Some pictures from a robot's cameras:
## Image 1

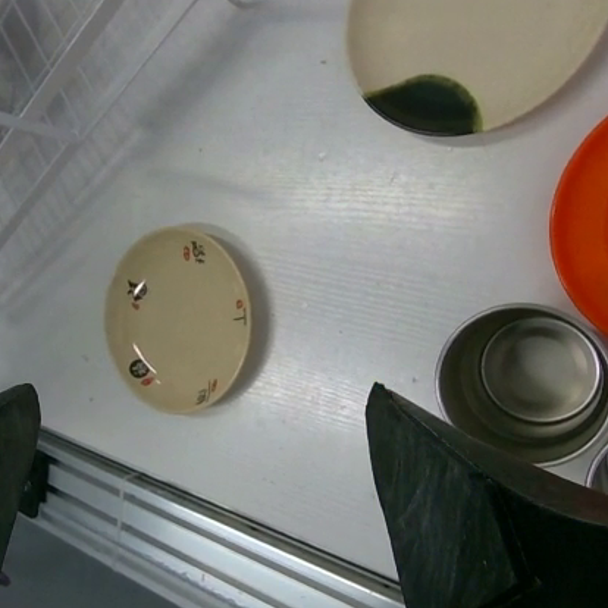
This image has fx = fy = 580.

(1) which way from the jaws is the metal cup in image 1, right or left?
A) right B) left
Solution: A
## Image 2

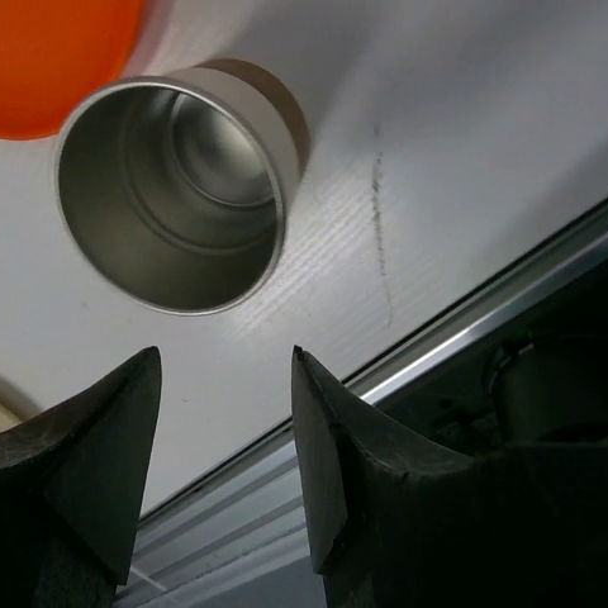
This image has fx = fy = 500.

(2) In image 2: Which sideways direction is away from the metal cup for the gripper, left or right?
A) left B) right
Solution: B
